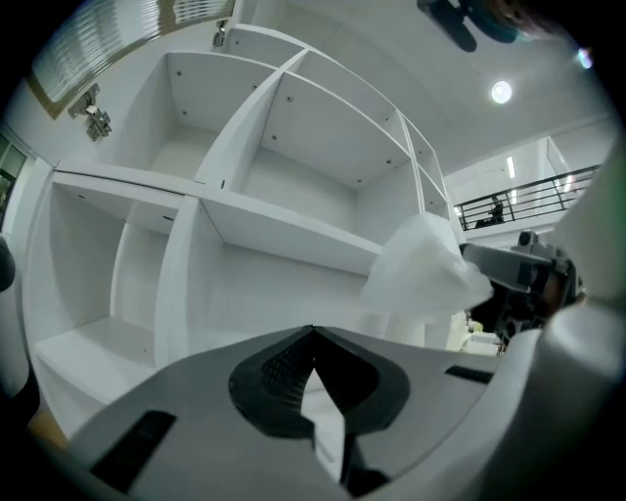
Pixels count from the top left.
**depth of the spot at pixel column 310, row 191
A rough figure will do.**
Approximately 18 inches

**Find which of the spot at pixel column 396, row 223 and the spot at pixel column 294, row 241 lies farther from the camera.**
The spot at pixel column 396, row 223

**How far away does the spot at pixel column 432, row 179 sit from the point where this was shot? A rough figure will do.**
Approximately 20 inches

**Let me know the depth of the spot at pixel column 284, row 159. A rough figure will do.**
Approximately 17 inches

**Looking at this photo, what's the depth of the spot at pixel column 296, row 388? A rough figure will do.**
Approximately 3 inches

